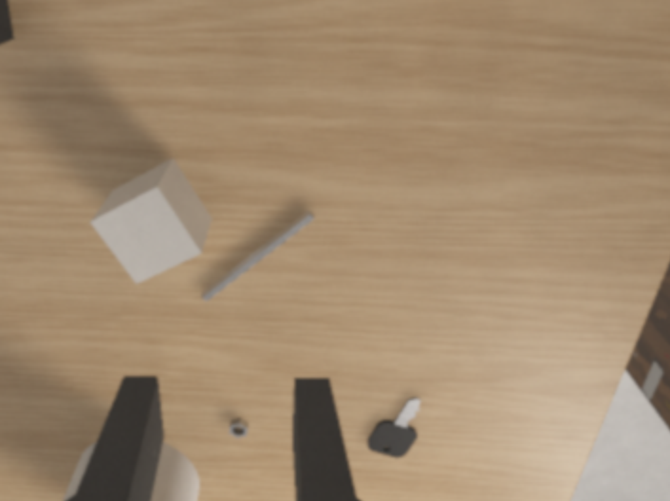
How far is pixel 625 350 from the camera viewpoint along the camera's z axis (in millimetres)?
299

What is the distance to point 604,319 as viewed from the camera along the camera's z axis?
0.290m

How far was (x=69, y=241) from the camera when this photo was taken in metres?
0.254

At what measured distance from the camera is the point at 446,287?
10.90 inches

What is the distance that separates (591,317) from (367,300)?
10.4 cm

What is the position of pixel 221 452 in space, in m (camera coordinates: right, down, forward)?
(-0.066, 0.116, 0.323)

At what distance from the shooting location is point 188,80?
0.736 feet

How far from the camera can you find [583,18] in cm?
22.5

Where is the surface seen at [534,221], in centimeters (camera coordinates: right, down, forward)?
(8.3, -1.2, 26.3)

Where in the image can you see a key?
(395, 431)

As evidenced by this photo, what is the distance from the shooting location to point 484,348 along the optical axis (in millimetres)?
295

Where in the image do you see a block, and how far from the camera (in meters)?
[154, 222], 0.218 meters

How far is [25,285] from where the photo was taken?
0.264 m

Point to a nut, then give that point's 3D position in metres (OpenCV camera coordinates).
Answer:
(238, 424), at (-0.053, 0.094, 0.306)
